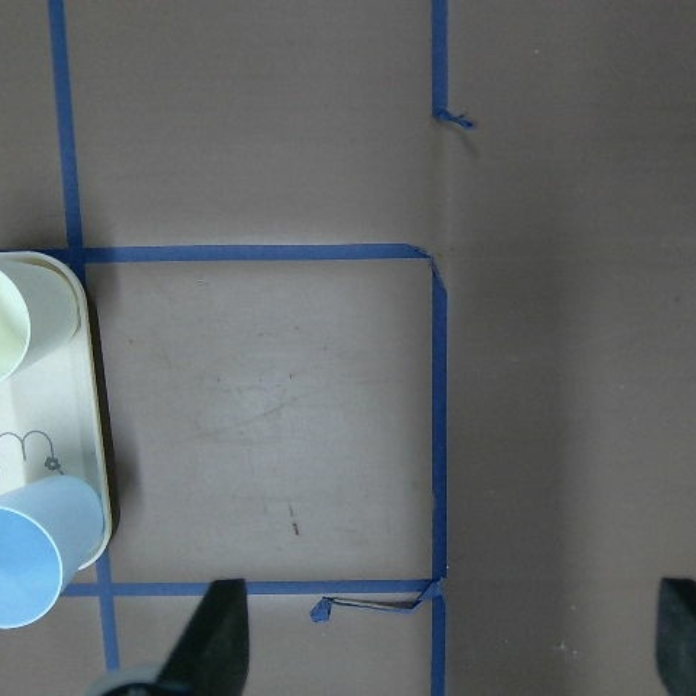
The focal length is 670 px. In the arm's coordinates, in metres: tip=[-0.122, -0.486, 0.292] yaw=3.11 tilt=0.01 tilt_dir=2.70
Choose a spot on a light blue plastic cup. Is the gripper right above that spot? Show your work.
Light blue plastic cup: at (15, 550)
Spot straight below the gripper: (422, 382)
Offset right in the picture ≈ -0.276 m
Offset up in the picture ≈ -0.106 m
Picture right, in the arm's axes = (cos(yaw), sin(yaw)) = (cos(3.11), sin(3.11)) = (-1.000, 0.032)
Picture up, in the arm's axes = (-sin(yaw), cos(yaw)) = (-0.032, -1.000)
Move = offset right · picture right + offset up · picture up = -0.276 · (-1.000, 0.032) + (-0.106) · (-0.032, -1.000) = (0.279, 0.097) m
Goal = tip + move = (-0.122, -0.486) + (0.279, 0.097) = (0.157, -0.389) m
Distance to move = √(0.279² + 0.097²) = 0.295 m
Lined up (within 0.02 m)? 0.295 ≥ 0.02, so no
